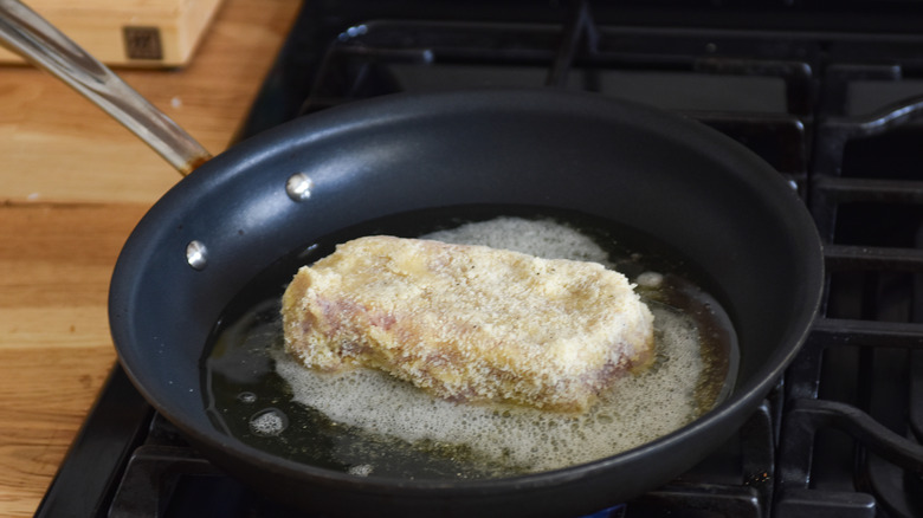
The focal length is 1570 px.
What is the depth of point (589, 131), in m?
0.719
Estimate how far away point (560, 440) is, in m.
0.591
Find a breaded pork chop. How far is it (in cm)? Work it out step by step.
Pixel: (470, 322)
Opposite edges: (285, 300), (651, 343)
Apparent size = √((651 - 285)² + (343 - 300)²) = 369 px
True size ≈ 14.5 cm
Depth = focal length × true size / apparent size = 1570 × 14.5 / 369 = 61.7 cm
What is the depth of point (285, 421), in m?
0.612
